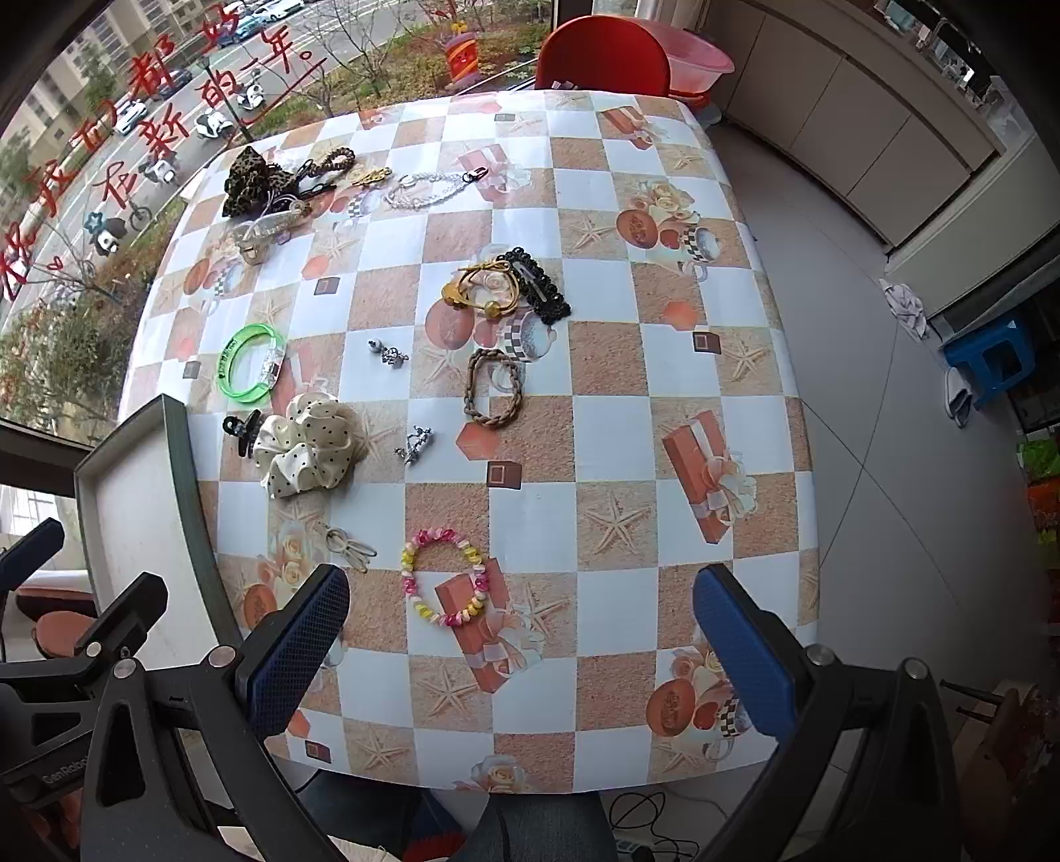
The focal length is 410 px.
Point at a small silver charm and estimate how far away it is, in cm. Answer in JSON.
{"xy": [414, 444], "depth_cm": 30.2}
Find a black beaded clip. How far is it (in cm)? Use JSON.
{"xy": [538, 288], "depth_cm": 32.4}
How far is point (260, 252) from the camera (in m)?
0.34
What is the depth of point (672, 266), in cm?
33.3
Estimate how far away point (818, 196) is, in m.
1.05
